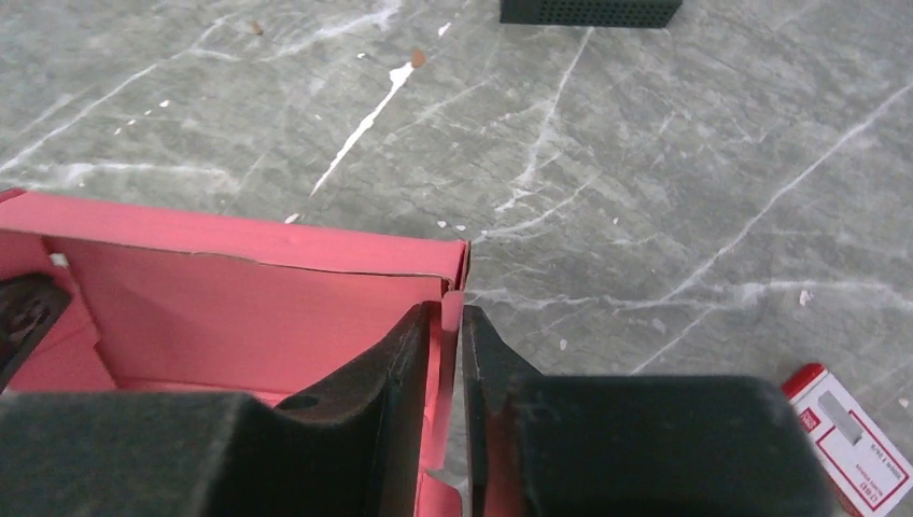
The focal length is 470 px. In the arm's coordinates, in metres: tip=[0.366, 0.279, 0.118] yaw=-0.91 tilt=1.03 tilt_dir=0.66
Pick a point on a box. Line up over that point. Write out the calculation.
Box: pixel (223, 304)
Where the gripper would land: (447, 315)
Error right in the picture ≈ -0.075 m
Error up in the picture ≈ 0.003 m
Picture right, in the arm's axes = (cos(yaw), sin(yaw)) = (cos(-0.91), sin(-0.91)) = (0.614, -0.790)
Picture up, in the arm's axes = (-sin(yaw), cos(yaw)) = (0.790, 0.614)
Move = error right × picture right + error up × picture up = -0.075 × (0.614, -0.790) + 0.003 × (0.790, 0.614) = (-0.044, 0.061) m
New position = tip + move = (0.366, 0.279) + (-0.044, 0.061) = (0.322, 0.340) m
Length of the move = √((-0.044)² + 0.061²) = 0.075 m
Lined up to begin with (within 0.02 m)? 0.075 ≥ 0.02, so no
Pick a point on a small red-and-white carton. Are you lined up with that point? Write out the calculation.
Small red-and-white carton: pixel (870, 471)
Where the gripper would land: (447, 315)
Error right in the picture ≈ 0.212 m
Error up in the picture ≈ -0.075 m
Picture right, in the arm's axes = (cos(yaw), sin(yaw)) = (cos(-0.91), sin(-0.91)) = (0.614, -0.790)
Picture up, in the arm's axes = (-sin(yaw), cos(yaw)) = (0.790, 0.614)
Move = error right × picture right + error up × picture up = 0.212 × (0.614, -0.790) + (-0.075) × (0.790, 0.614) = (0.071, -0.214) m
New position = tip + move = (0.366, 0.279) + (0.071, -0.214) = (0.437, 0.065) m
Length of the move = √(0.071² + (-0.214)²) = 0.225 m
Lined up (within 0.02 m)? 0.225 ≥ 0.02, so no
